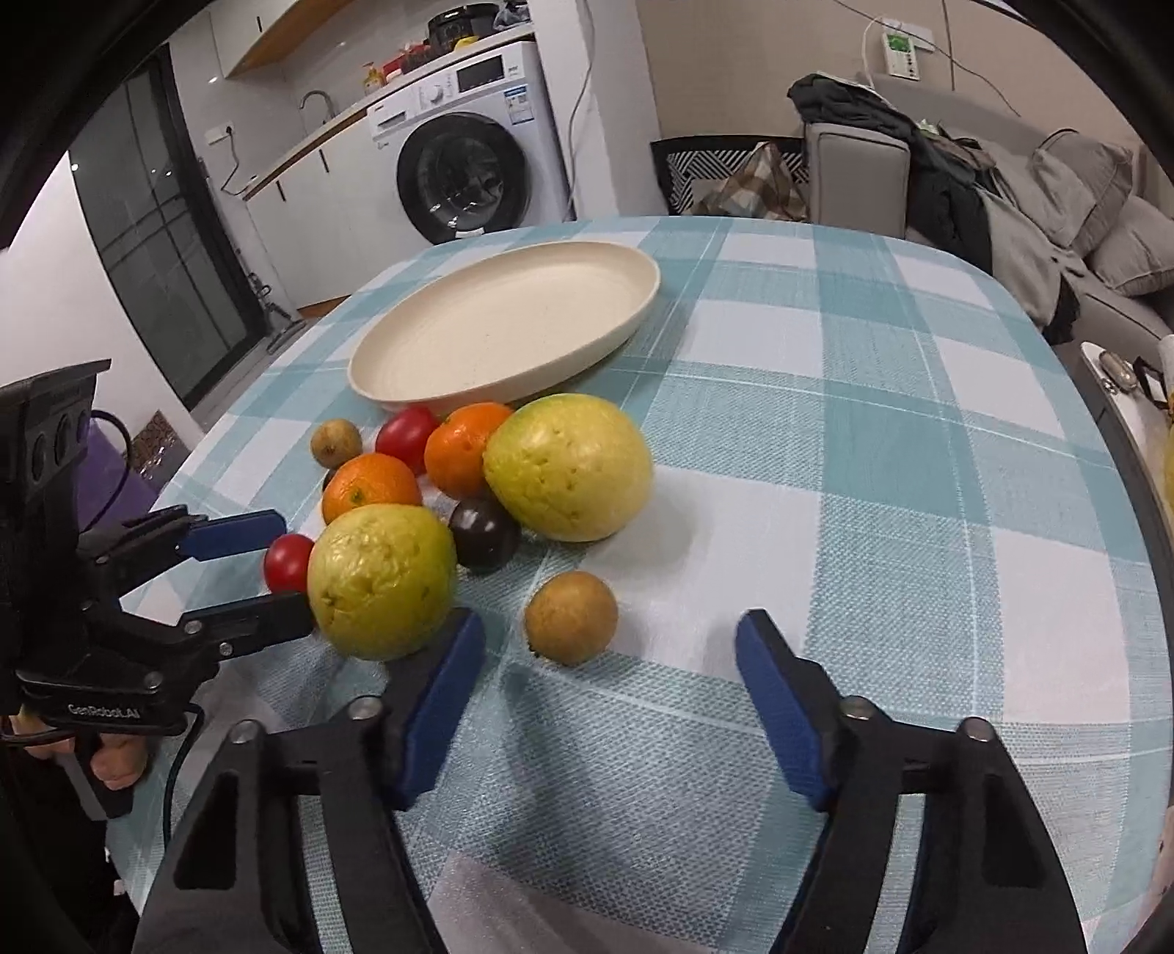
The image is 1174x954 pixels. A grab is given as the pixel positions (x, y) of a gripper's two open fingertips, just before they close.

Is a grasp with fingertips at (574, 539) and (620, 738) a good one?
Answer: No

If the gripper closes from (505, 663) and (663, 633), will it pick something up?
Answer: Yes

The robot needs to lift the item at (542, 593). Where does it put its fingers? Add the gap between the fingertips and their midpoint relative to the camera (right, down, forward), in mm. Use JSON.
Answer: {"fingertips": [[486, 674], [669, 584]], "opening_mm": 61, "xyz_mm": [-9, 36, 130]}

